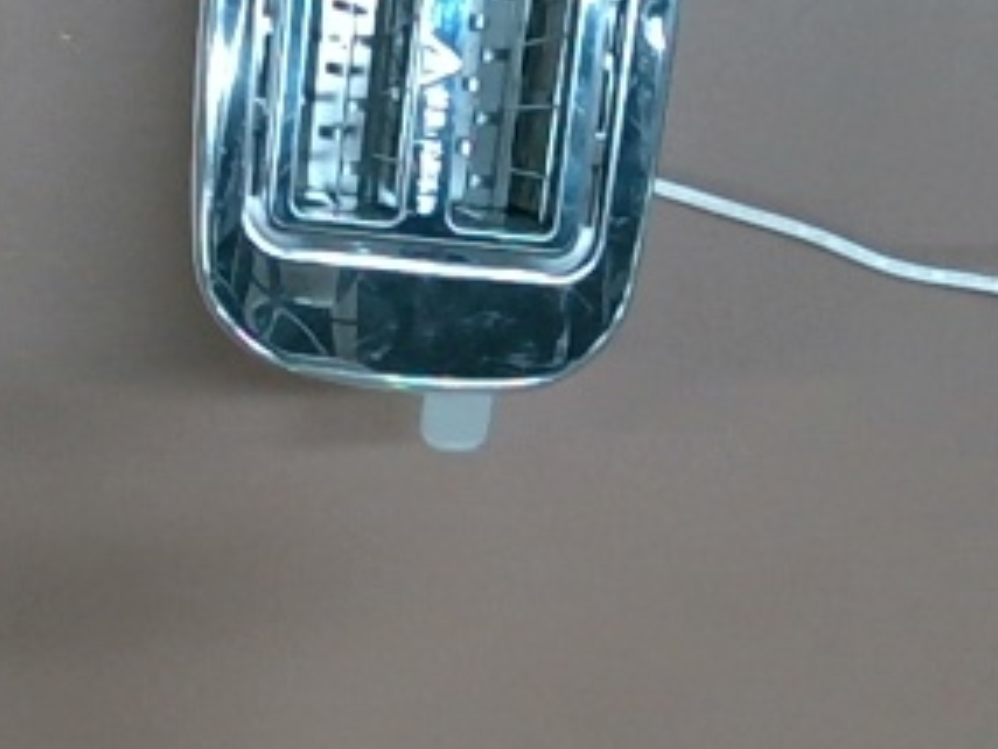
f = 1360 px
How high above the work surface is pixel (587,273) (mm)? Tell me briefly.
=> Pixel (587,273) is 181mm above the work surface.
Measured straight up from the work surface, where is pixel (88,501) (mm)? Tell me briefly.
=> Measured up from the work surface, pixel (88,501) is at 0mm.
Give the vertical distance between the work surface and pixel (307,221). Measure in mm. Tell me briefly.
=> Measured up from the work surface, pixel (307,221) is at 179mm.
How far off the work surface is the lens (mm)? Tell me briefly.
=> The camera is 627mm above the work surface.
